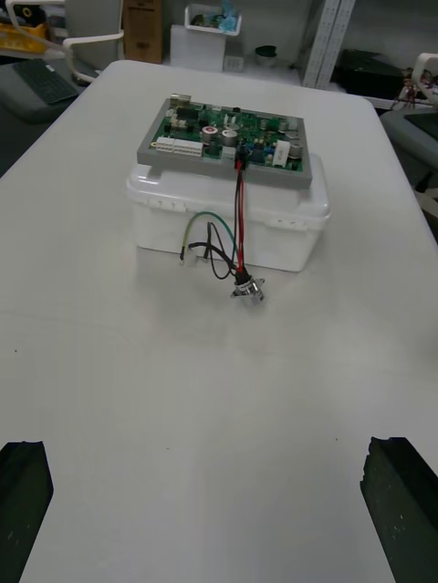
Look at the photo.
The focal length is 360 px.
[request] what is distance of the surface at (92, 73) to the camera
Answer in centimetres. No need to be exact.
[reply] It's 152 centimetres away.
[request] what is distance of the surface at (227, 444) to the camera
Answer in centimetres. No need to be exact.
[reply] It's 34 centimetres away.
[request] what is distance of the socket at (247, 291) to the camera
Answer in centimetres. No need to be exact.
[reply] It's 43 centimetres away.
[request] what is distance of the plug at (243, 162) to the camera
Answer in centimetres. No need to be exact.
[reply] It's 39 centimetres away.
[request] what is distance of the surface at (215, 190) to the camera
Answer in centimetres. No need to be exact.
[reply] It's 41 centimetres away.
